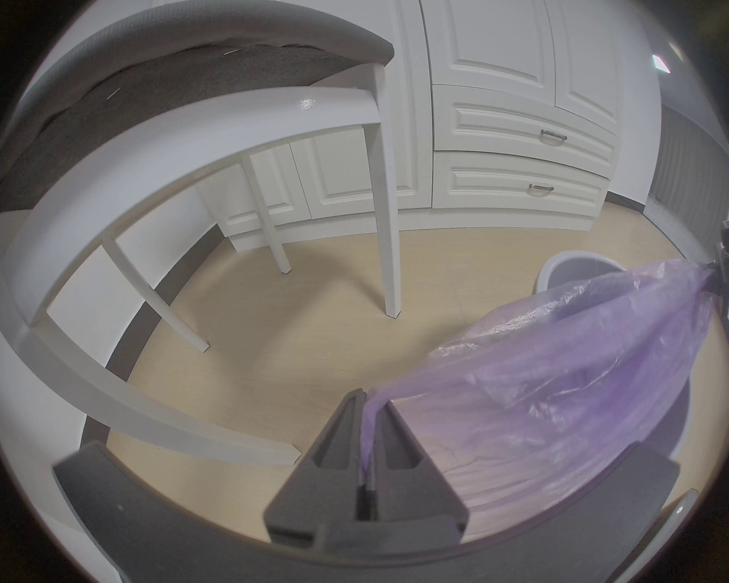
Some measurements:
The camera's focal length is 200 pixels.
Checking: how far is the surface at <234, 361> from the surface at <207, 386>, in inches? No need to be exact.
~4 inches
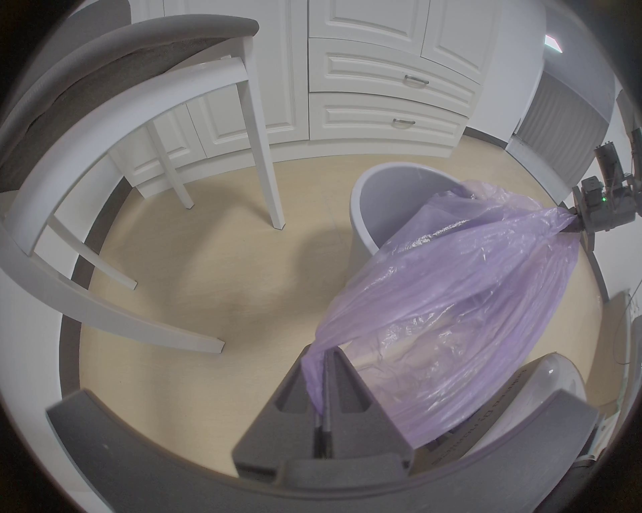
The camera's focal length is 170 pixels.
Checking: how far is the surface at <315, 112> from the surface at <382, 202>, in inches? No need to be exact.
~19 inches
